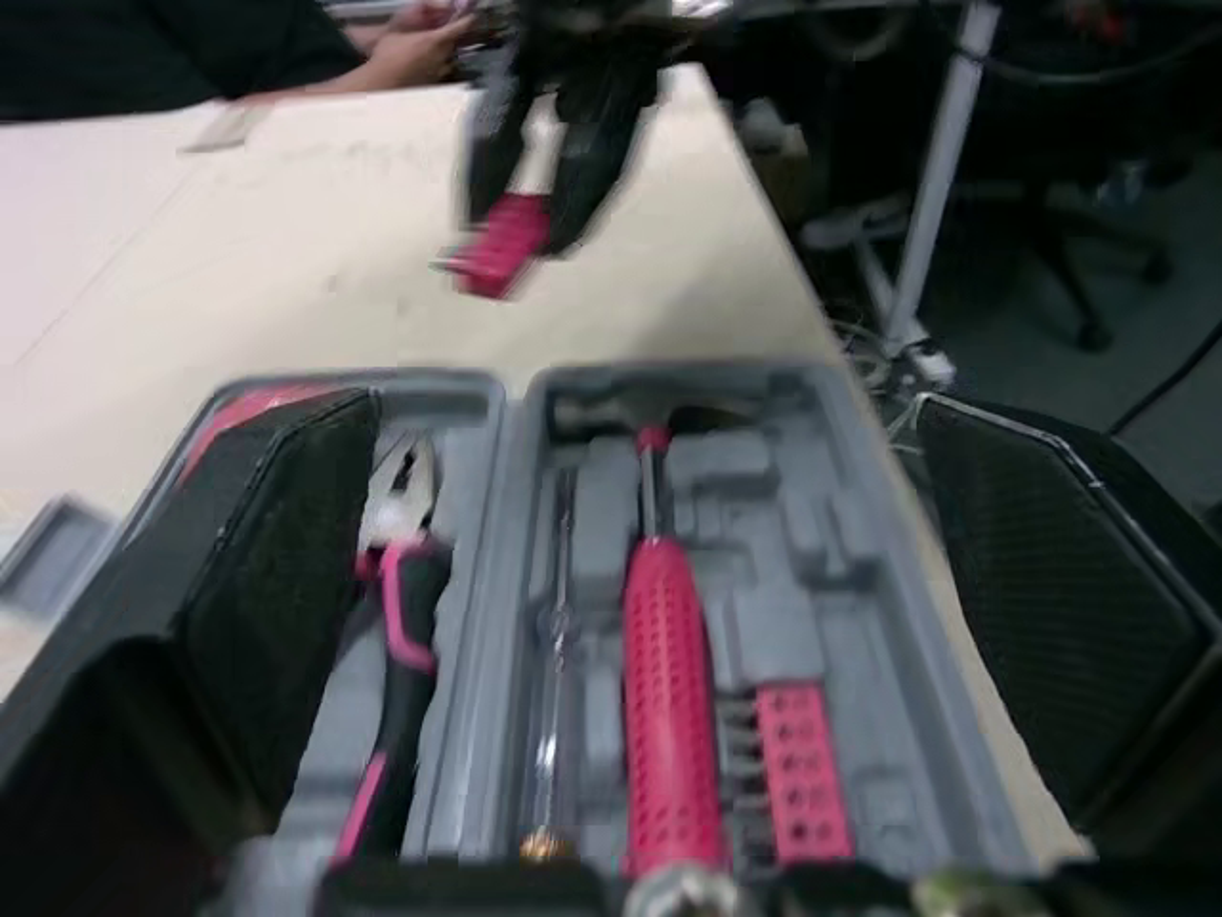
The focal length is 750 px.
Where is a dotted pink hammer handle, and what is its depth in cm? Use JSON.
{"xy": [669, 686], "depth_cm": 18.7}
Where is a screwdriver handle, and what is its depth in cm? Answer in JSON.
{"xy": [413, 568], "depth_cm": 21.9}
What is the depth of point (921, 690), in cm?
19.0
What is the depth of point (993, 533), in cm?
8.2
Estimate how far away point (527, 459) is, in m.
0.250
